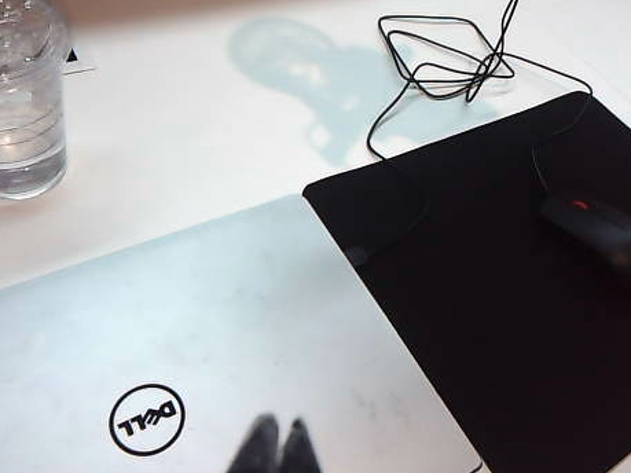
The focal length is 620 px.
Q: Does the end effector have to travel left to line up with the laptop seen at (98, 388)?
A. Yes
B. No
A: A. Yes
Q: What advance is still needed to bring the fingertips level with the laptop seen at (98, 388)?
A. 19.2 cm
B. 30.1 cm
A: A. 19.2 cm
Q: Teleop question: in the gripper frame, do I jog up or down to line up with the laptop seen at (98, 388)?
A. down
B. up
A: A. down
